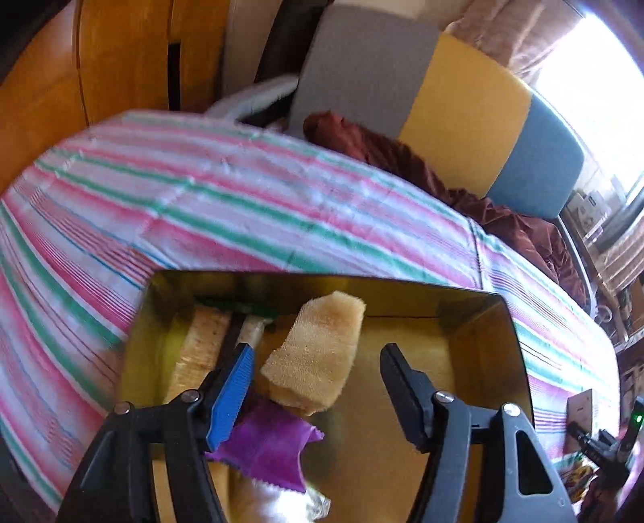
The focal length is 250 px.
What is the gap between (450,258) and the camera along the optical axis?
0.26 metres

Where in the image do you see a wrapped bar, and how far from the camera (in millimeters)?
(201, 346), 135 millimeters

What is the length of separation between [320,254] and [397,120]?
0.70 metres

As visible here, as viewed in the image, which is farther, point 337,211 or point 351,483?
point 337,211

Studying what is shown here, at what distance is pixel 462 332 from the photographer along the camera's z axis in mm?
202

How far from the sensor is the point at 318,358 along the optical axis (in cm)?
11.2

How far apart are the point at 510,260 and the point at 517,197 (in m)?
0.64

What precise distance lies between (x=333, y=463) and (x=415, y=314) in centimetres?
13.2

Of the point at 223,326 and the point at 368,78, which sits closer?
the point at 223,326

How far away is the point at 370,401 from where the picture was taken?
0.16 metres

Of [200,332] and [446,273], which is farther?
[446,273]

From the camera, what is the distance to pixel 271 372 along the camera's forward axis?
0.10 m

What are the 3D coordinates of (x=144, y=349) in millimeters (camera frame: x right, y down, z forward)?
(-103, 41, 118)

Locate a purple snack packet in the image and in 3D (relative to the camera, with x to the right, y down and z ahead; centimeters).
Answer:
[273,447], at (-2.0, 8.0, 9.8)

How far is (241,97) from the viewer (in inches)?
17.67

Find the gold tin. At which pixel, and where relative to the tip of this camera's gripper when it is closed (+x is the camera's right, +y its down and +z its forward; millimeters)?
(486, 321), offset (154, 2, 53)

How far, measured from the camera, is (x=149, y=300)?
0.12m

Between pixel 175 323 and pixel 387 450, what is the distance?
0.18m

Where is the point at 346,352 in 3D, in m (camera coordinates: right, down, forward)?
(0.015, 0.035, 0.117)

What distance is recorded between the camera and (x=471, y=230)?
0.30 m
